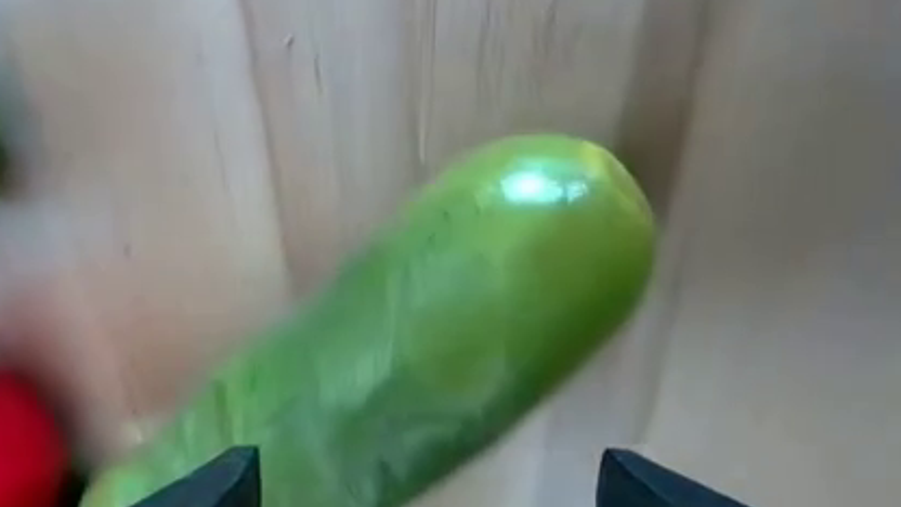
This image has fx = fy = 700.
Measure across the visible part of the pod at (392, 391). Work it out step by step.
True size ≈ 4.0 cm
Edges: (312, 300), (458, 466)
Size in the image = √((458 - 312)² + (466 - 300)²) = 221 px
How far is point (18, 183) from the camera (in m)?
0.176
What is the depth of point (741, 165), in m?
0.107
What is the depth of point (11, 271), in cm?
19.9
